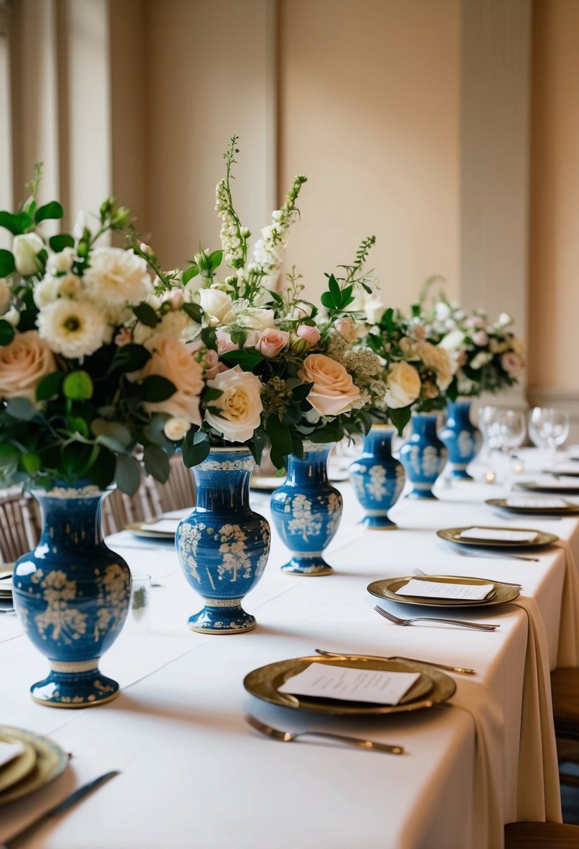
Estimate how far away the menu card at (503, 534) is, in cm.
243.9
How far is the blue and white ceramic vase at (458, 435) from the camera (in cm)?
379.7
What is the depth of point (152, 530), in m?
2.479
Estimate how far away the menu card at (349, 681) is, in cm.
127.9
